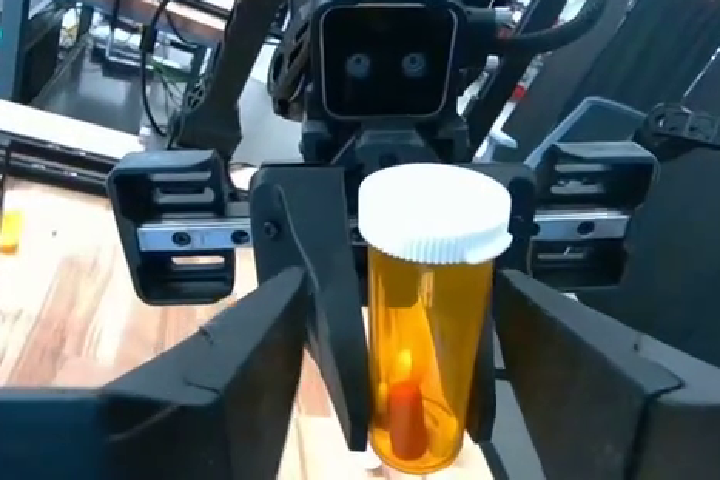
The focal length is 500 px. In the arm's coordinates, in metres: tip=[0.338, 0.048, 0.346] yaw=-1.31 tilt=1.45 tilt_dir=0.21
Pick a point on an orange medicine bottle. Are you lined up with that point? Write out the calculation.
Orange medicine bottle: at (434, 209)
Going straight down, the gripper lands at: (346, 402)
Error right in the picture ~ -0.006 m (measured in the arm's xy plane; from this camera angle, the point appears right of the landing spot)
Error up in the picture ~ -0.006 m (measured in the arm's xy plane; from this camera angle, the point appears above the landing spot)
Picture right, in the arm's axes = (cos(yaw), sin(yaw)) = (cos(-1.31), sin(-1.31)) = (0.258, -0.966)
Picture up, in the arm's axes = (-sin(yaw), cos(yaw)) = (0.966, 0.258)
Move = error right * picture right + error up * picture up = -0.006 * (0.258, -0.966) + (-0.006) * (0.966, 0.258) = (-0.007, 0.004) m
Goal = tip + move = (0.338, 0.048) + (-0.007, 0.004) = (0.331, 0.052) m
Length of the move = sqrt((-0.007)**2 + 0.004**2) = 0.008 m
Lined up (within 0.02 m)? 0.008 < 0.02, so yes
